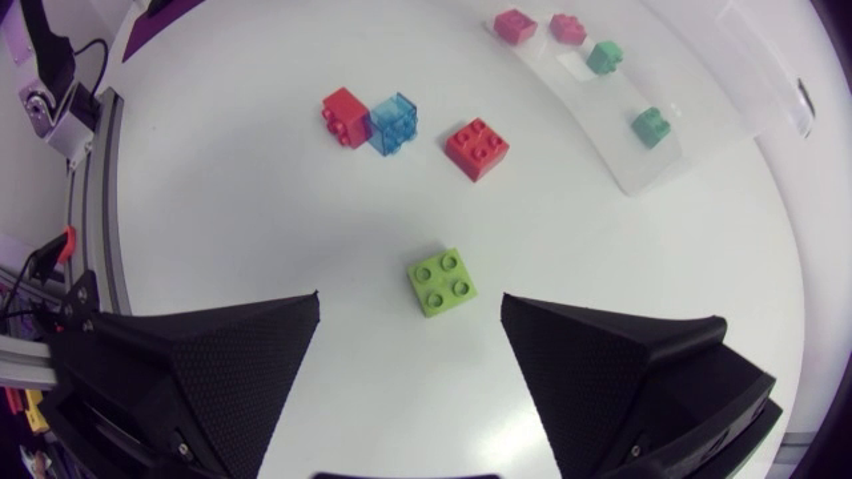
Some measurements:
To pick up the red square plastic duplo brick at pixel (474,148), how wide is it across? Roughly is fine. 3 centimetres
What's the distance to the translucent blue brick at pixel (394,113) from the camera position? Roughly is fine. 19 centimetres
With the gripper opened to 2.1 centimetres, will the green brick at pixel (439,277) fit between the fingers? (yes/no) no
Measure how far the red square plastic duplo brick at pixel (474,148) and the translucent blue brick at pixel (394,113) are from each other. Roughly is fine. 6 centimetres
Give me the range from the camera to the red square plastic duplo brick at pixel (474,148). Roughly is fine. 19 centimetres
